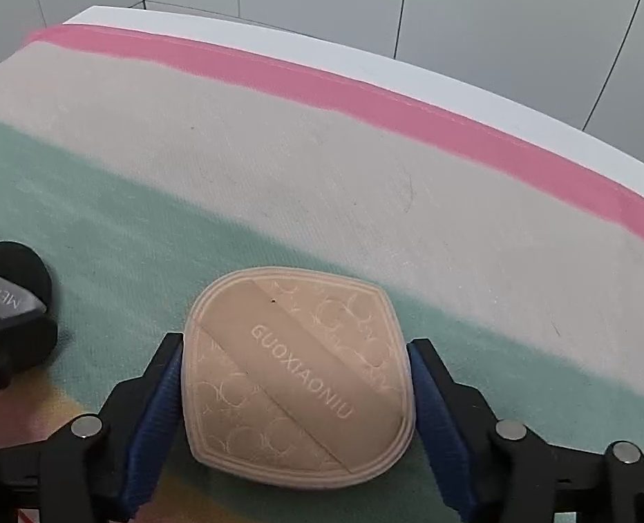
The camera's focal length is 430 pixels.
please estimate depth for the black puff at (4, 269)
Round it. 11 centimeters
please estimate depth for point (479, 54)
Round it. 79 centimeters
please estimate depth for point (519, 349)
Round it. 13 centimeters
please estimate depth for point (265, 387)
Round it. 10 centimeters
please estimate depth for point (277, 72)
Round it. 20 centimeters
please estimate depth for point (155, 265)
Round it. 13 centimeters
